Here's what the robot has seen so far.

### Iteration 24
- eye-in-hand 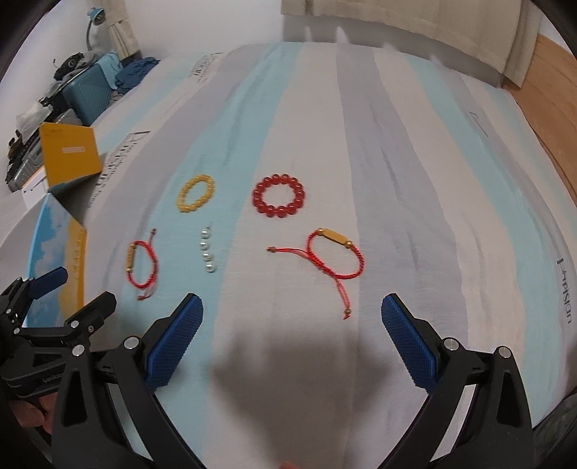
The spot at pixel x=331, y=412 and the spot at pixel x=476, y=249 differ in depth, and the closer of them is the spot at pixel x=331, y=412.

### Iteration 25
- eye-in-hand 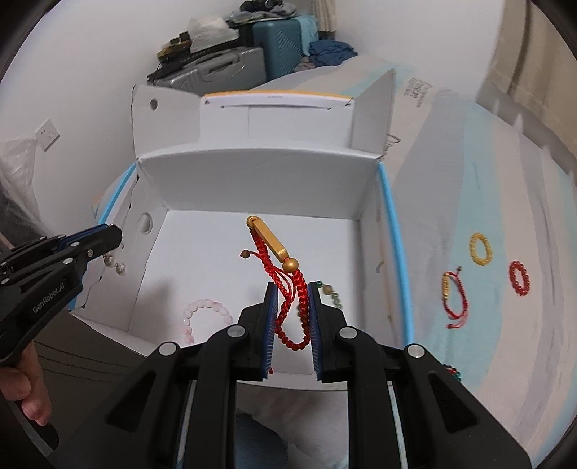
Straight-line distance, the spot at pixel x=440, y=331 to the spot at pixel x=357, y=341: 0.258 meters.
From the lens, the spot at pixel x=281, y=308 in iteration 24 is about 0.217 meters away.
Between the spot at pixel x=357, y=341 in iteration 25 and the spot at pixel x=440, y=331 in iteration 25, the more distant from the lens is the spot at pixel x=440, y=331 in iteration 25.

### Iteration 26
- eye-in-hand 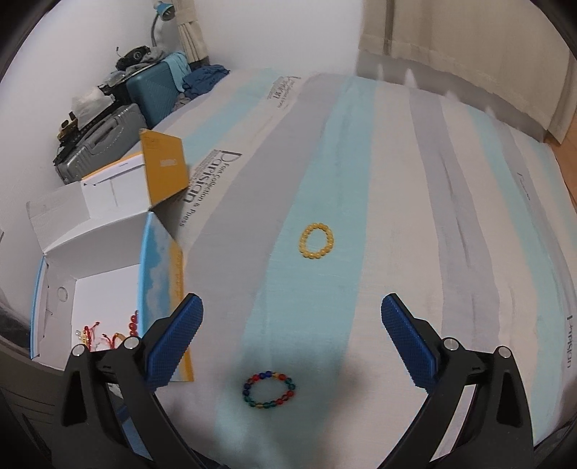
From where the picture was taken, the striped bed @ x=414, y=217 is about 0.396 meters away.
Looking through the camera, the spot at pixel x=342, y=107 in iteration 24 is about 0.433 meters away.
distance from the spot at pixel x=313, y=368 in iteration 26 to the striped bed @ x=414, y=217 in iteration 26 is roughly 0.332 meters
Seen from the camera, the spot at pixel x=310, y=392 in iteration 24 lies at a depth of 0.173 meters.
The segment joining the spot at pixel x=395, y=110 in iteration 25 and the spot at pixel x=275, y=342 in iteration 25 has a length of 0.702 meters.
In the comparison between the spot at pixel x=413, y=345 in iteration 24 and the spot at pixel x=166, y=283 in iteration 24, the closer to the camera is the spot at pixel x=413, y=345 in iteration 24.
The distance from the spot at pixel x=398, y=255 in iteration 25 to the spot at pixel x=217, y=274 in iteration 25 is 0.226 meters.
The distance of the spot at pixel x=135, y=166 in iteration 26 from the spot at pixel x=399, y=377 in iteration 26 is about 0.677 meters.
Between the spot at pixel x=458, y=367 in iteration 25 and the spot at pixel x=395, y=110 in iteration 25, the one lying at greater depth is the spot at pixel x=395, y=110 in iteration 25.
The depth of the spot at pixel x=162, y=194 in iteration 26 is 0.310 meters.
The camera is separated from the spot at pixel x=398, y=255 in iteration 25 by 0.173 meters.
